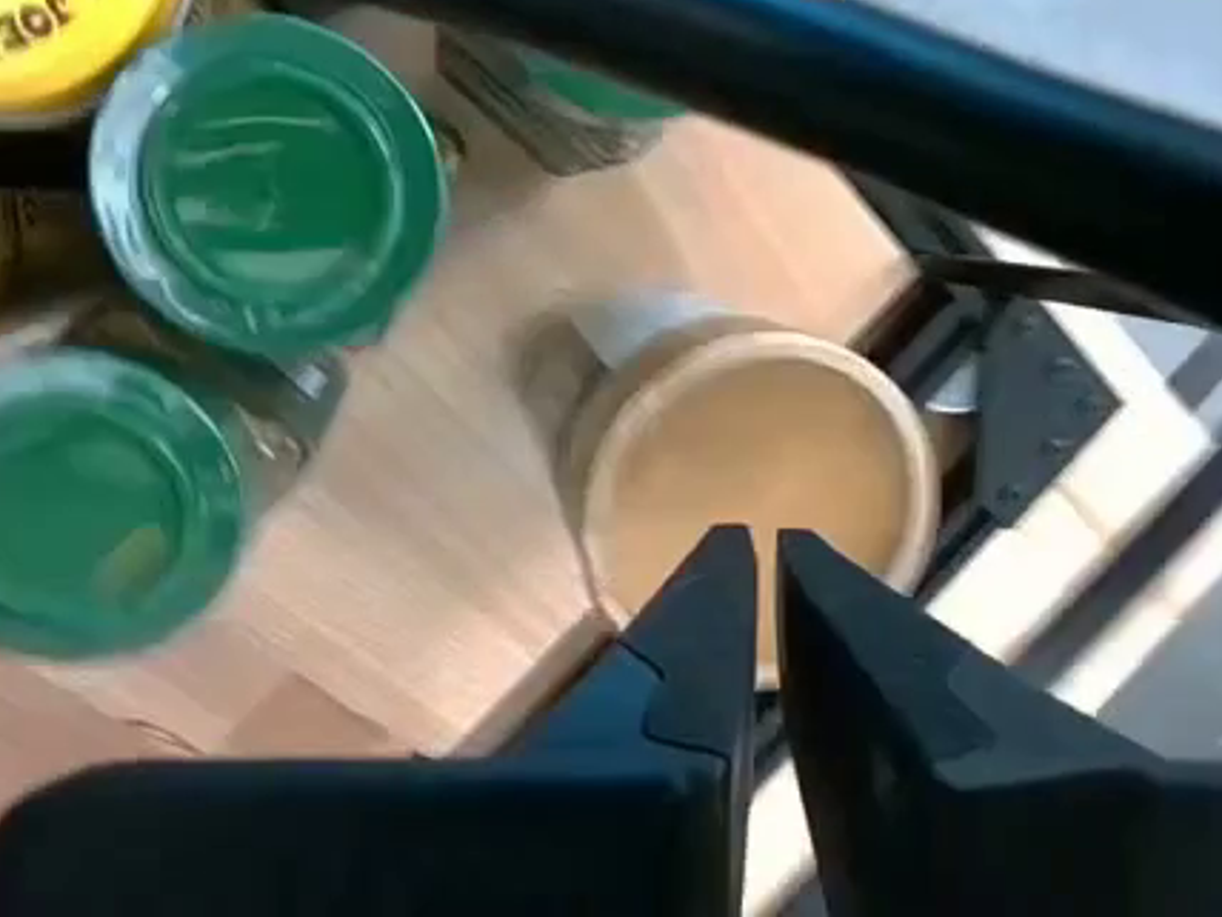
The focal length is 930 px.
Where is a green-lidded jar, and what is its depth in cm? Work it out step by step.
Pixel: (266, 149)
Edges: (172, 322), (356, 46)
Span in the image = √((356 - 172)² + (322 - 46)²) = 332 px
Actual span ≈ 4.4 cm
Distance = focal length · actual span / span in the image = 930 · 4.4 / 332 = 12.3 cm
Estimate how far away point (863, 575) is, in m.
0.090
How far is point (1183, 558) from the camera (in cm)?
37.3
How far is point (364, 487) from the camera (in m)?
0.241
